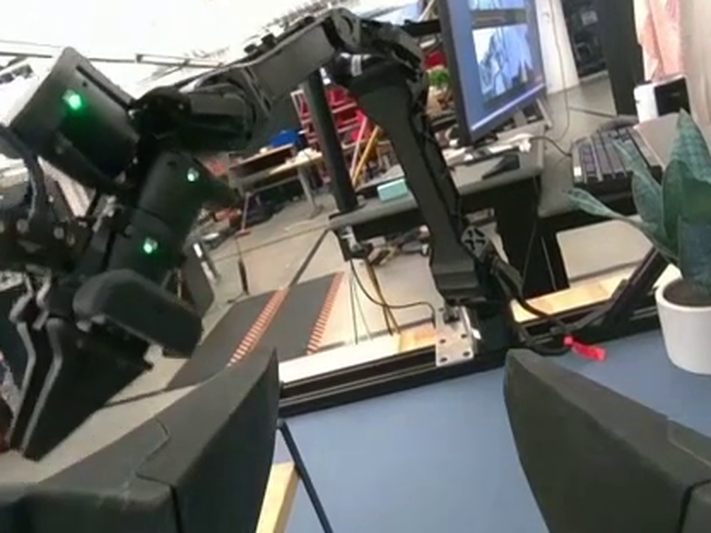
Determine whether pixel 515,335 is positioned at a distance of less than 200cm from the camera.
yep
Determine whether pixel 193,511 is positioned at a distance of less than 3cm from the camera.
nope
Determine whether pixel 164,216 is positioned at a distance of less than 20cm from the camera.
nope
